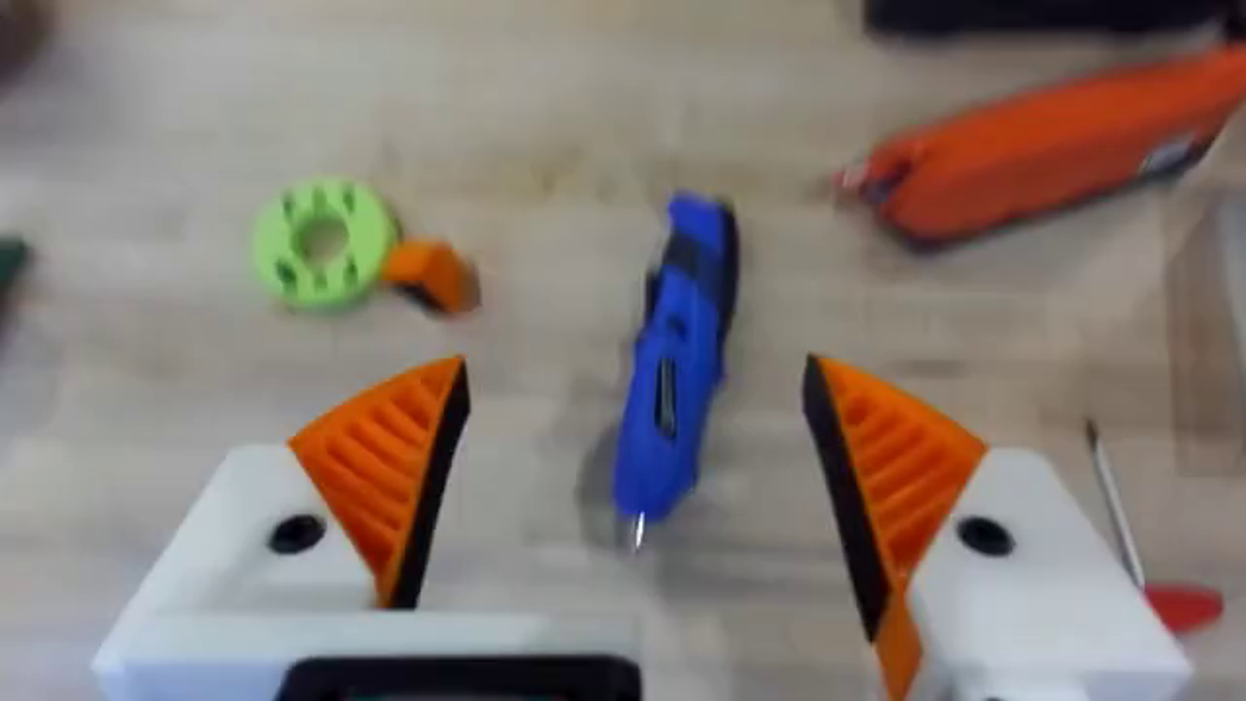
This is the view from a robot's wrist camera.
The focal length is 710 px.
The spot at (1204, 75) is 9.7 centimeters above the work surface.
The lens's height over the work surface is 44.0 centimeters.
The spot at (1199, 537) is 0.0 centimeters above the work surface.
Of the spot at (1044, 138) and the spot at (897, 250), the spot at (1044, 138) is higher.
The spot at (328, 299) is 2.0 centimeters above the work surface.
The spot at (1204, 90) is 9.7 centimeters above the work surface.
